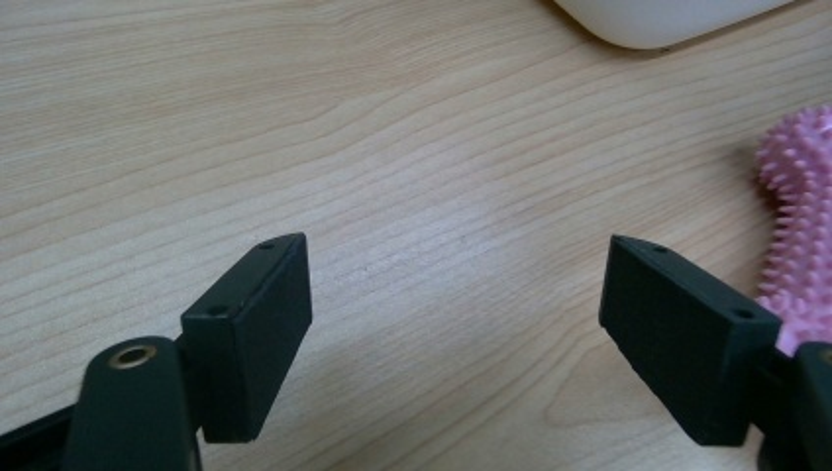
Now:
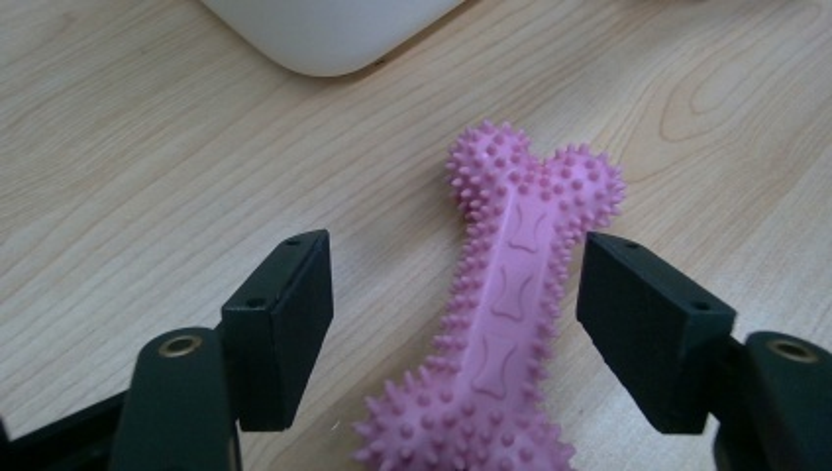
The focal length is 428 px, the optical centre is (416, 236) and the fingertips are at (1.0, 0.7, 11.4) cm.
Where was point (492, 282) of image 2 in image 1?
out of view
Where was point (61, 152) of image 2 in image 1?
[384, 49]
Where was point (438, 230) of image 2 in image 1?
[731, 200]
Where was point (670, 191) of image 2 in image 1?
out of view
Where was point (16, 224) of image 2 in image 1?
[347, 95]
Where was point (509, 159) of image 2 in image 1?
out of view
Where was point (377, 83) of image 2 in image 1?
[664, 66]
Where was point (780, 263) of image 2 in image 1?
out of view
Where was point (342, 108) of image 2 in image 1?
[632, 78]
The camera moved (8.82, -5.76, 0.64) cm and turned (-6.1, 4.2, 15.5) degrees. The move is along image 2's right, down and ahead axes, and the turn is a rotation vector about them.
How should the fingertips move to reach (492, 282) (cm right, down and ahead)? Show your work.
In image 1: out of view, so can't triangulate
Estimated depth ~ 11.9 cm
Right of the camera = (x - centre x) * depth / focal length = (492 - 416) * 11.9 / 428 = 2.1 cm
Down from the camera = (y - centre y) * depth / focal length = (282 - 236) * 11.9 / 428 = 1.3 cm
From the fingertips = (right, down, depth) - fingertips = (2.1, 1.3, 11.9) - (1.0, 0.7, 11.4) = (1.1, 0.6, 0.5) cm
Between the fingers? yes
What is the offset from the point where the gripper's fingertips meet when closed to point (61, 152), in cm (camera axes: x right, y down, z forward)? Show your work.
In image 1: (384, 49)
Lens distortion: small
Corrected for the turn = (384, 49) rotated by (6.1, -4.2, -15.5) degrees = (291, 11)
Disparity in x = 291 - 61 = 230 px
Pixels from centre = 291 - 416 = -125 px
Depth = (focal length * move right - pixels from centre * move ahead) / disparity = (428 * 8.82 - (-125) * 0.64) / 230 = (3774.96 - (-80)) / 230 = 3854.96 / 230 = 16.8 cm
Right of the camera ~ -14.1 cm
Down from the camera ~ -3.3 cm
From the fingertips = (right, down, depth) - fingertips = (-14.1, -3.3, 16.8) - (1.0, 0.7, 11.4) = (-15.1, -4.0, 5.4) cm
Between the fingers? no
